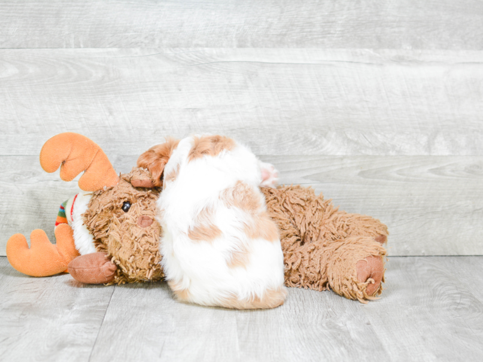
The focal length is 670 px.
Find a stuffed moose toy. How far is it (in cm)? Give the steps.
Location: (134, 228)
Edge pixels: (15, 234), (383, 252)
Apparent span = sqrt((383 - 15)**2 + (252 - 234)**2) = 368 px
Physical span ~ 42.0 cm
Distance from the camera = focal length * physical span / apparent span = 670 * 42.0 / 368 = 76.5 cm
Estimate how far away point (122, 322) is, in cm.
70.2
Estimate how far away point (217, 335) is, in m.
0.67
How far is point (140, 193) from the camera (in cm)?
76.2
